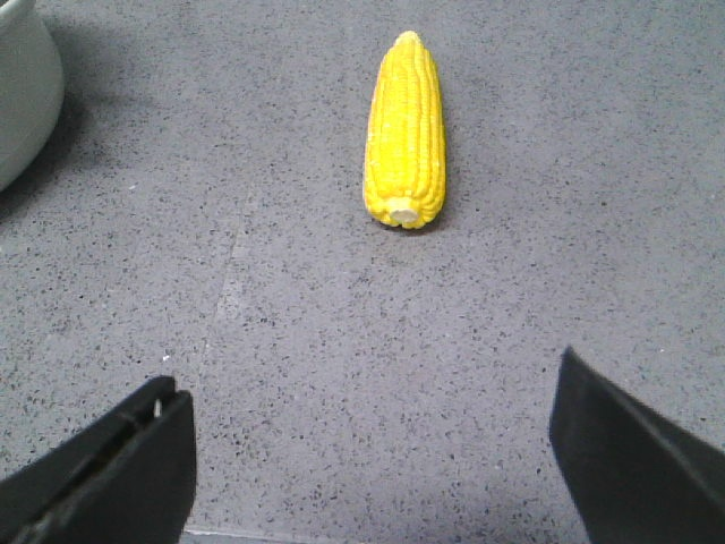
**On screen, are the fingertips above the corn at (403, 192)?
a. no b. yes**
a

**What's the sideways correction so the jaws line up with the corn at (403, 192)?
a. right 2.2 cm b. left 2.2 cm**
a

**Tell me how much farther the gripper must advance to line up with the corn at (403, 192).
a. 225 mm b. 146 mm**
a

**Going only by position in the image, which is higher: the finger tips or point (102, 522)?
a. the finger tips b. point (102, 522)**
a

